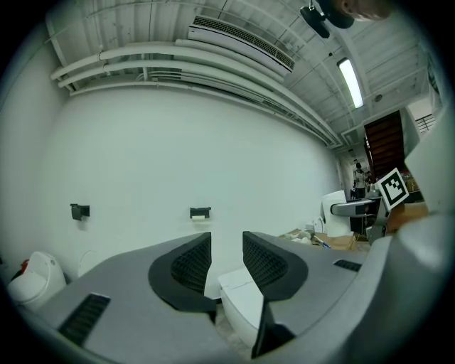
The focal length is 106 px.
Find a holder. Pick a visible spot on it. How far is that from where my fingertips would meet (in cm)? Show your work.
Where the fingertips would meet: pixel (236, 229), depth ≈ 11.0 cm
Holder: pixel (200, 212), depth ≈ 95.9 cm
Forward = object depth - fingertip depth = 95.9 - 11.0 = 84.9 cm
Right of the fingertips ≈ -26.6 cm
Down from the fingertips ≈ 24.2 cm
Total distance = √(forward² + right² + down²) = √(84.9² + (-26.6)² + 24.2²) = 92.2 cm
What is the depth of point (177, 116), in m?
1.063
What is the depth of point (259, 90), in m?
1.223
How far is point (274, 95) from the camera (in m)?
1.285
